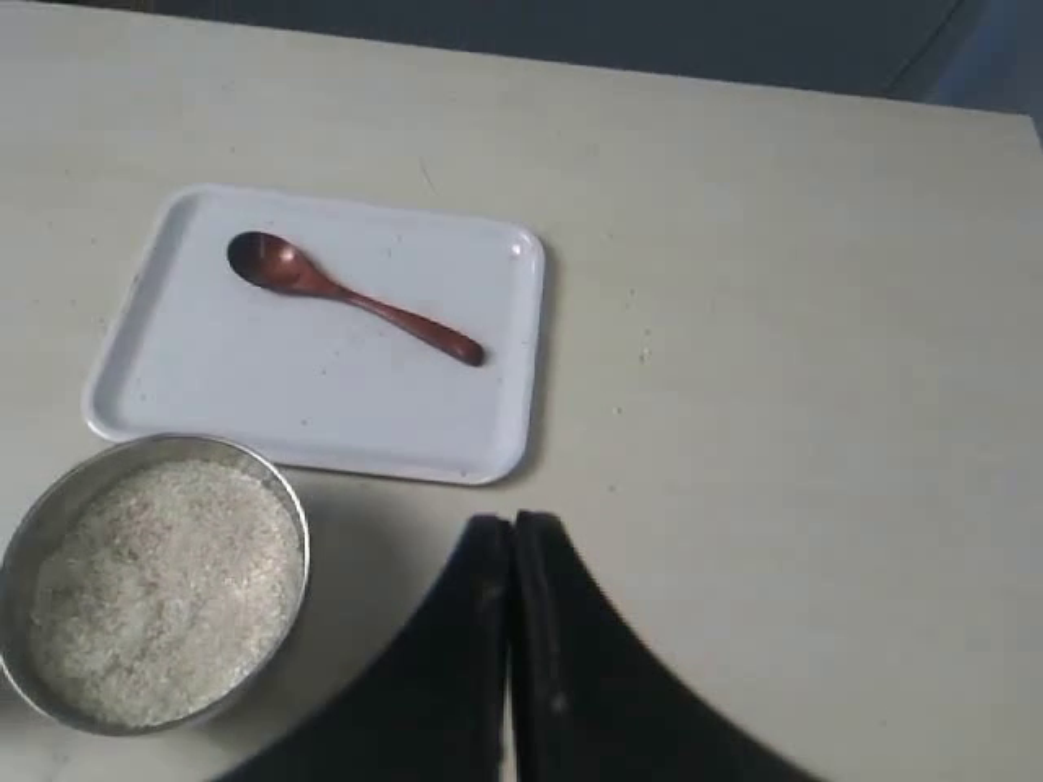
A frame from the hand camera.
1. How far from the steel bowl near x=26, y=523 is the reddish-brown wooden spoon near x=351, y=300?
About 21.8 cm
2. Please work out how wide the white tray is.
About 25.9 cm
